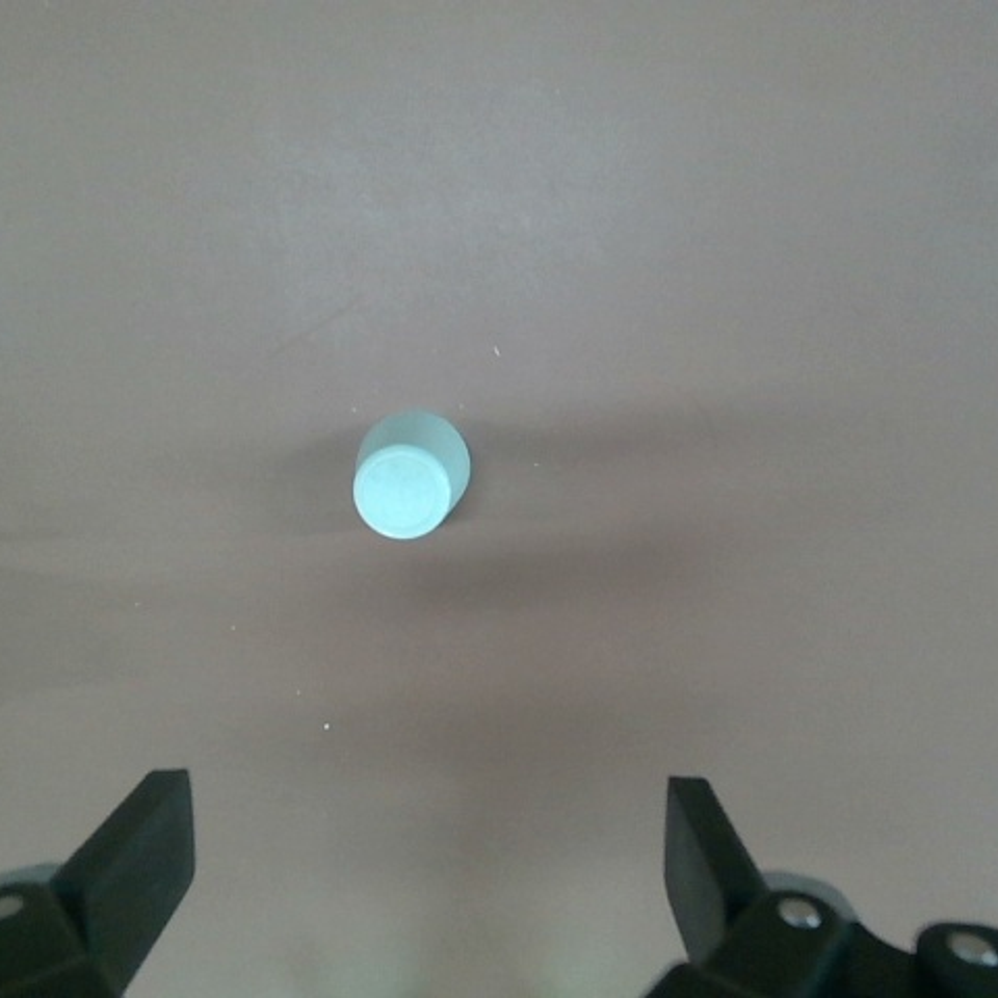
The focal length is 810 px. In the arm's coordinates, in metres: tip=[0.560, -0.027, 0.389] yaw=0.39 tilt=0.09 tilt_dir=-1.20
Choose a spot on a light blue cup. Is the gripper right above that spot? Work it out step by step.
Light blue cup: pixel (412, 468)
Going straight down, the gripper lands at: (468, 473)
Error right in the picture: about -0.030 m
Error up in the picture: about 0.016 m
Picture right, in the arm's axes = (cos(yaw), sin(yaw)) = (cos(0.39), sin(0.39)) = (0.925, 0.380)
Picture up, in the arm's axes = (-sin(yaw), cos(yaw)) = (-0.380, 0.925)
Move = error right * picture right + error up * picture up = -0.030 * (0.925, 0.380) + 0.016 * (-0.380, 0.925) = (-0.034, 0.003) m
Target = tip + move = (0.560, -0.027) + (-0.034, 0.003) = (0.526, -0.024) m
Distance to move = sqrt((-0.034)^2 + 0.003^2) = 0.034 m
Lined up (within 0.02 m)? 0.034 >= 0.02, so no
